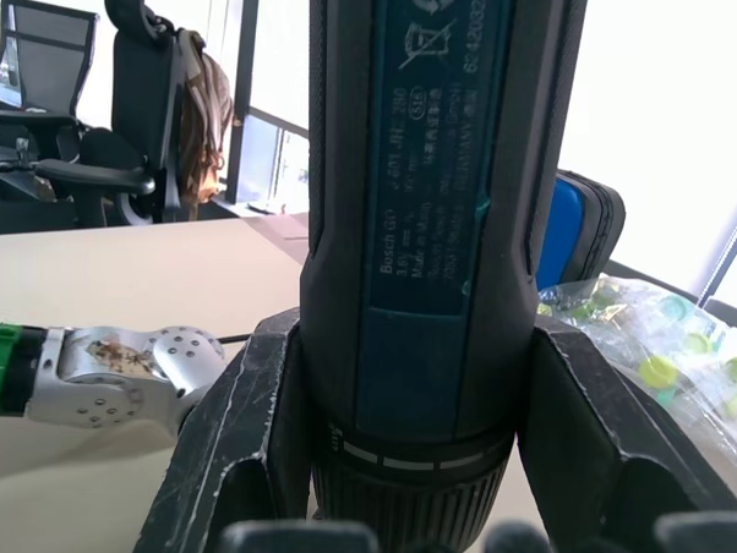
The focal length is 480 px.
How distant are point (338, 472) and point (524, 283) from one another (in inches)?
1.72

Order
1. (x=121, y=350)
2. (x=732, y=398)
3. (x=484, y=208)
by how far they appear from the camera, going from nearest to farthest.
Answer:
1. (x=484, y=208)
2. (x=121, y=350)
3. (x=732, y=398)

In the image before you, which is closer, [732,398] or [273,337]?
[273,337]

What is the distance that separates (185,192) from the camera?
1.52 m

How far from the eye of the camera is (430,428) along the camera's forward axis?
7.2cm

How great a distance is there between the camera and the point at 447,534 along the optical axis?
83mm

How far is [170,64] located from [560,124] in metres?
1.43

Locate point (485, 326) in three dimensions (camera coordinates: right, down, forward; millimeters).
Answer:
(16, 7, 66)

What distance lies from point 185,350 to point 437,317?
26.7cm

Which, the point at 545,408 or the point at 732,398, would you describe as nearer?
the point at 545,408

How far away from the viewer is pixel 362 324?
0.07 metres

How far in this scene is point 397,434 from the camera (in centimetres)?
7.3

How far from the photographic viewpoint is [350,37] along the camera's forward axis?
5.7 cm

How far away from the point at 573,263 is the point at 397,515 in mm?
598

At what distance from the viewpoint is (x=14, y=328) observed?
28.1cm

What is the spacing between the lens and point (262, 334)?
0.259ft

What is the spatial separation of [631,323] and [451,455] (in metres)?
0.57

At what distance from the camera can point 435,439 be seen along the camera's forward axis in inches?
2.88

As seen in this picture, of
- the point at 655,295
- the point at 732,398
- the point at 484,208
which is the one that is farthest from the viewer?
the point at 655,295

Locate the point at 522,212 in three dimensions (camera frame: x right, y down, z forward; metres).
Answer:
(0.020, -0.008, 0.063)

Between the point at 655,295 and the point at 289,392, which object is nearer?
the point at 289,392

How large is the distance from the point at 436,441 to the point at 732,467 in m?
0.51

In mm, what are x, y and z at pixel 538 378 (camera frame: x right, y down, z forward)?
(27, 16, 75)
